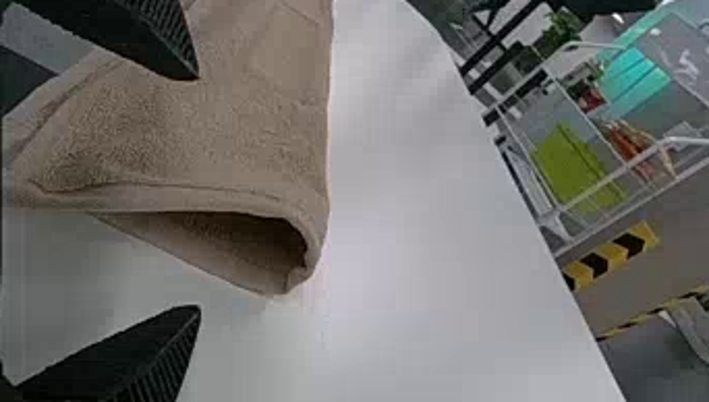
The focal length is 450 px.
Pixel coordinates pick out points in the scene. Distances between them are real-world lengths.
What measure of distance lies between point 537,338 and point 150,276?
14.86 inches

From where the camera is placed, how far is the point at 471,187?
1.937ft

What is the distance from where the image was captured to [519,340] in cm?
41.1

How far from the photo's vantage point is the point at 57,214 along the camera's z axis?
19.7 centimetres

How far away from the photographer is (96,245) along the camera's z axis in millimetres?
200

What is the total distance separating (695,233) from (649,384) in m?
1.853

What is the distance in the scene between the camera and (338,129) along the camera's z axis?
1.398 ft

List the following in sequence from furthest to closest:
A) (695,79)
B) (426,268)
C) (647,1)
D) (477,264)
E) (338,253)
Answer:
(647,1)
(695,79)
(477,264)
(426,268)
(338,253)

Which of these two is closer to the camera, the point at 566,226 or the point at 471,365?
the point at 471,365

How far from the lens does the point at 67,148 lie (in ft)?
0.668

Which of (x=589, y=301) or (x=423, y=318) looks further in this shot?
(x=589, y=301)

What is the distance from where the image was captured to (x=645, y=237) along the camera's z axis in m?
2.039

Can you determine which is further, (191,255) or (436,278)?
(436,278)

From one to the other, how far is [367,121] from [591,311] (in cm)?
252.6

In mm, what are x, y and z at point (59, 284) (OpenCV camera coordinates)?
(-114, 32, 180)

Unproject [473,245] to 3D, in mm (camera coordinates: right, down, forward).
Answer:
(127, 47, 474)

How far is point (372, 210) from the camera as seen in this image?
0.376 metres

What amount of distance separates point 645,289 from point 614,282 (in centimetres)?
23.4

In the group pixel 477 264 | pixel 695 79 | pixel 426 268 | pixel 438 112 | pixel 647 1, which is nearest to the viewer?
pixel 426 268

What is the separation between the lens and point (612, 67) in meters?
2.104

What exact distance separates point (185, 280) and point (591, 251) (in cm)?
232.5

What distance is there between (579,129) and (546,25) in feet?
28.468

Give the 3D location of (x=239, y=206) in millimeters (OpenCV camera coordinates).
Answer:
(-55, 2, 219)
